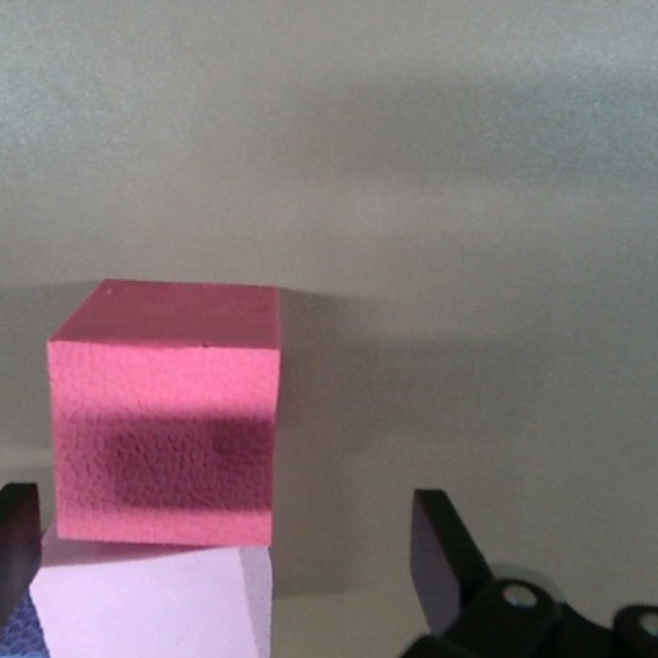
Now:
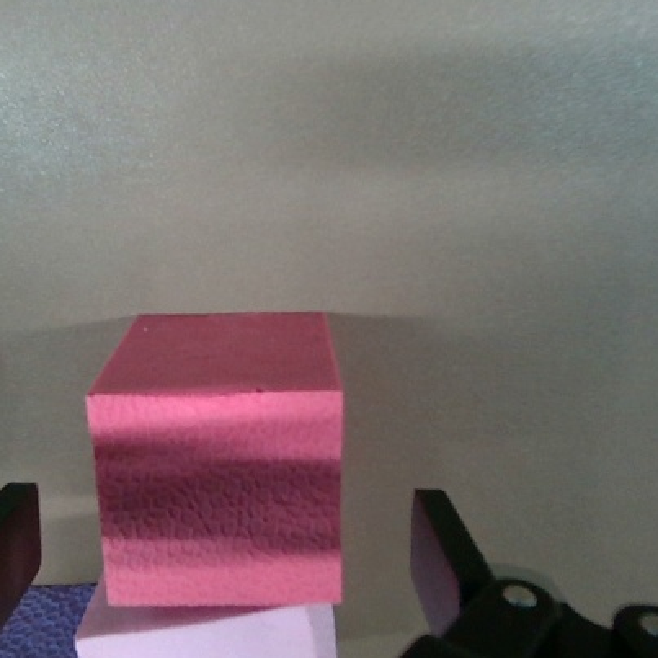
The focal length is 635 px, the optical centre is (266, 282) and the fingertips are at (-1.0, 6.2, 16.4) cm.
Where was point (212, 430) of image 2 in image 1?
[159, 379]
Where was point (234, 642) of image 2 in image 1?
[170, 578]
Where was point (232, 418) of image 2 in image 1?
[179, 369]
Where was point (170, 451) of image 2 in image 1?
[120, 396]
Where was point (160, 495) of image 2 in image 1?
[110, 437]
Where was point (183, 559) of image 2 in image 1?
[129, 498]
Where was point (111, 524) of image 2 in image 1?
[64, 462]
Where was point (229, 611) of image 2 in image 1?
[168, 549]
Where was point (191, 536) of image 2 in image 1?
[137, 477]
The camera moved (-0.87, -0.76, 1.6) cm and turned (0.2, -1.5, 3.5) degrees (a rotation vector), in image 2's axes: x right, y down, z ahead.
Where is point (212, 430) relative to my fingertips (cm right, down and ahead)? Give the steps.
Same point in image 1: (159, 379)
Lens distortion: small
With the camera's turn undone = (159, 379) rotated by (-0.2, 1.5, -3.5) degrees = (182, 387)
Shift in y = 387 − 430 = -43 px
Pixels from centre = 387 − 282 = 105 px
Depth = (focal length × move down − pixels from centre × move ahead) ÷ shift = (635 × (-0.76) − 105 × 1.6) ÷ (-43) = (-482.6 − 168) ÷ (-43) = -650.6 ÷ (-43) = 15.1 cm
Right of the camera = (x − centre x) × depth ÷ focal length = (212 − 266) × 15.1 ÷ 635 = -1.3 cm
Down from the camera = (y − centre y) × depth ÷ focal length = (430 − 282) × 15.1 ÷ 635 = 3.5 cm
From the fingertips = (right, down, depth) − fingertips = (-1.3, 3.5, 15.1) − (-1.0, 6.2, 16.4) = (-0.3, -2.7, -1.3) cm
Is that point where the fingertips would close? no
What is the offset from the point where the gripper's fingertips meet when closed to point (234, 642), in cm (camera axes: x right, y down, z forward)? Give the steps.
Same point in image 1: (170, 578)
Lens distortion: small
With the camera's turn undone = (170, 578) rotated by (-0.2, 1.5, -3.5) degrees = (205, 585)
Shift in y = 585 − 642 = -57 px
Pixels from centre = 585 − 282 = 303 px
Depth = (focal length × move down − pixels from centre × move ahead) ÷ shift = (635 × (-0.76) − 303 × 1.6) ÷ (-57) = (-482.6 − 484.8) ÷ (-57) = -967.4 ÷ (-57) = 17.0 cm
Right of the camera = (x − centre x) × depth ÷ focal length = (234 − 266) × 17.0 ÷ 635 = -0.9 cm
Down from the camera = (y − centre y) × depth ÷ focal length = (642 − 282) × 17.0 ÷ 635 = 9.6 cm
From the fingertips = (right, down, depth) − fingertips = (-0.9, 9.6, 17.0) − (-1.0, 6.2, 16.4) = (0.1, 3.4, 0.6) cm
Is that point where the fingertips would close? no
